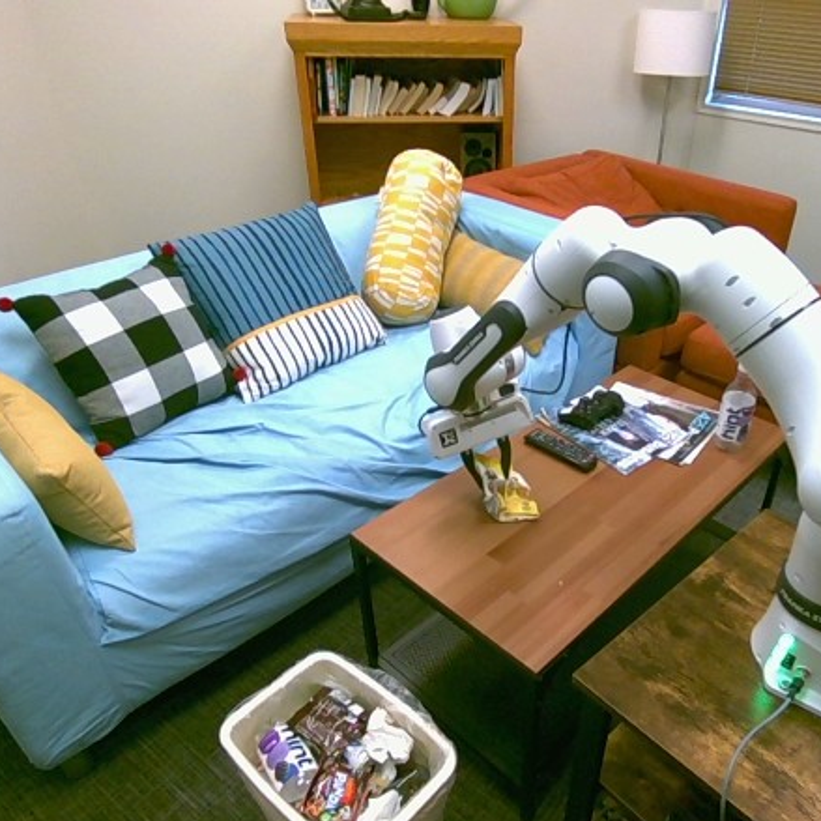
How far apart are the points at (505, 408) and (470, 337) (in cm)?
28.5
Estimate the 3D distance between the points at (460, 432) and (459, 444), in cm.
2.1
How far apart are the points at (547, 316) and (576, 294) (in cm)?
5.8
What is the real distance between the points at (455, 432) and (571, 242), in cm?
48.3
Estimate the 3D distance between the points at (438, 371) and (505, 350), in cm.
13.7
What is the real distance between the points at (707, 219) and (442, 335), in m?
0.488
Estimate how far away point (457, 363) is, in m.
1.117
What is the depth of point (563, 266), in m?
0.959
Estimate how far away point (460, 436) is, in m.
1.336
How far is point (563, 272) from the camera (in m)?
0.963
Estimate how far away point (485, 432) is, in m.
1.348
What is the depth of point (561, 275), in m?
0.968
